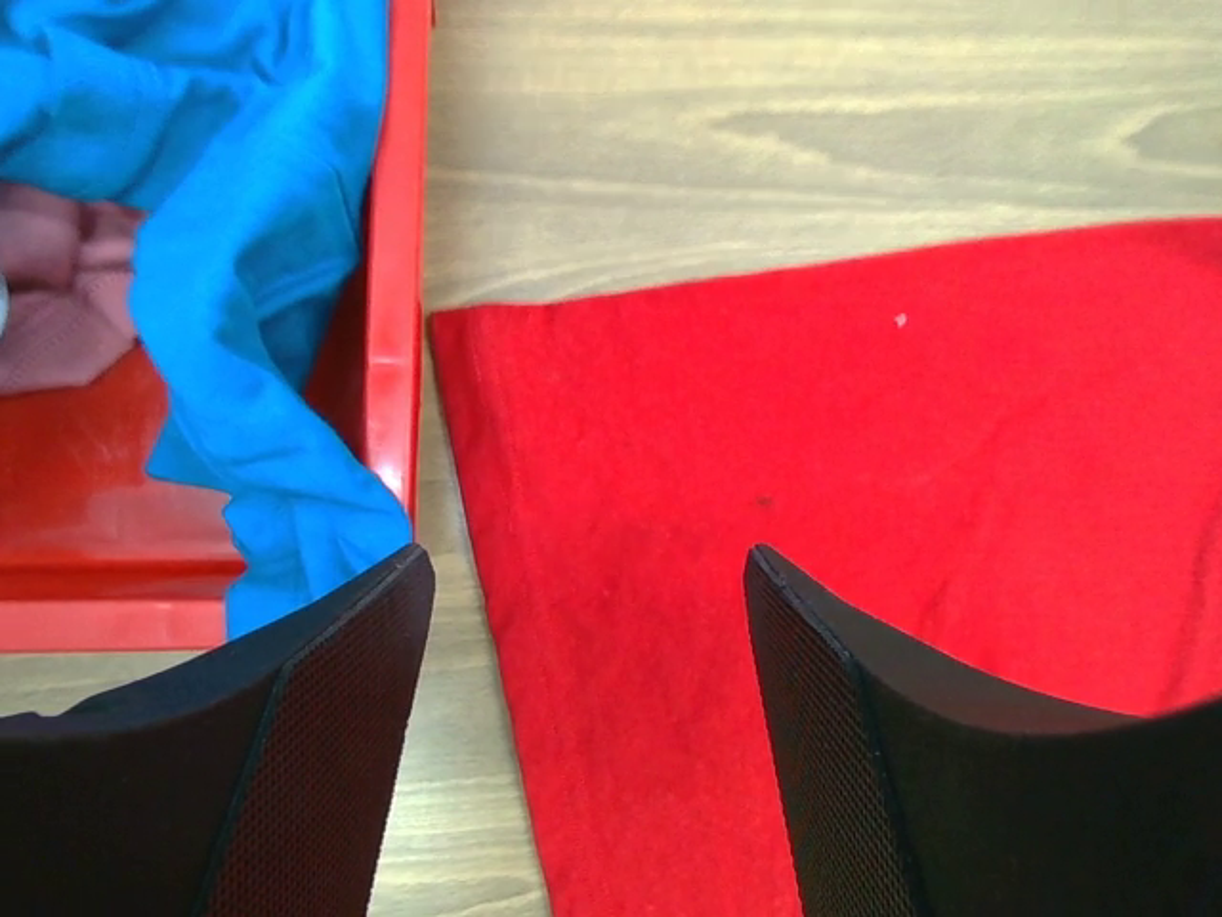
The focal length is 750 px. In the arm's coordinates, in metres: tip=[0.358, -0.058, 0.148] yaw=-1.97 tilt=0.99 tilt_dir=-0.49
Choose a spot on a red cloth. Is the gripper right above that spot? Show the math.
Red cloth: pixel (969, 430)
Spot straight below the gripper: (551, 557)
Gap right in the picture ≈ 0.170 m
Gap up in the picture ≈ 0.050 m
Picture right, in the arm's axes = (cos(yaw), sin(yaw)) = (cos(-1.97), sin(-1.97)) = (-0.389, -0.921)
Picture up, in the arm's axes = (-sin(yaw), cos(yaw)) = (0.921, -0.389)
Move = gap right * picture right + gap up * picture up = 0.170 * (-0.389, -0.921) + 0.050 * (0.921, -0.389) = (-0.020, -0.176) m
Goal = tip + move = (0.358, -0.058) + (-0.020, -0.176) = (0.338, -0.234) m
Distance to move = sqrt((-0.020)^2 + (-0.176)^2) = 0.177 m
Lined up (within 0.02 m)? 0.177 >= 0.02, so no
